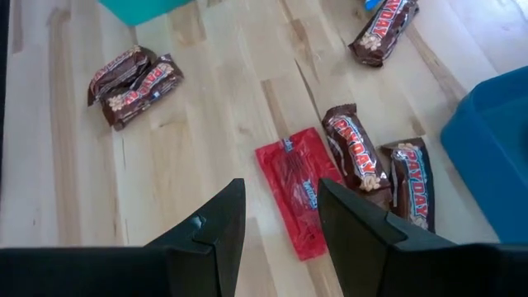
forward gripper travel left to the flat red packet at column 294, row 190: 119 millimetres.
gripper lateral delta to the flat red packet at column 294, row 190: Right: 18 millimetres.
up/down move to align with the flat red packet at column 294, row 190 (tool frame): Down: 67 millimetres.
